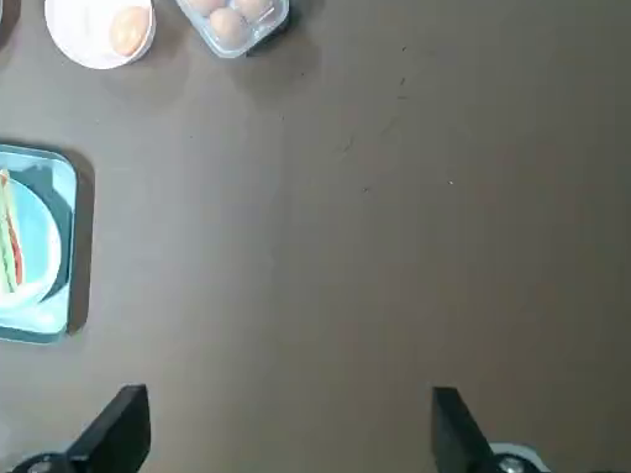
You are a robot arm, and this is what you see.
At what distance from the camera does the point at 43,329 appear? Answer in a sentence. The depth is 24.7 inches.
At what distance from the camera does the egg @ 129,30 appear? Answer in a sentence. The depth is 20.8 inches.
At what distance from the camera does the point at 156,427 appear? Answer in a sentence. The depth is 25.8 inches.
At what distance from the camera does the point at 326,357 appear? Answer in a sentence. The depth is 24.8 inches.
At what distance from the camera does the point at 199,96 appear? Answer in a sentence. The depth is 22.5 inches.
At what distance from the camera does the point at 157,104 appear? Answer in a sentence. The depth is 22.6 inches.
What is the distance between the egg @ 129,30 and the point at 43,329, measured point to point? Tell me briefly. Around 15.5 inches.
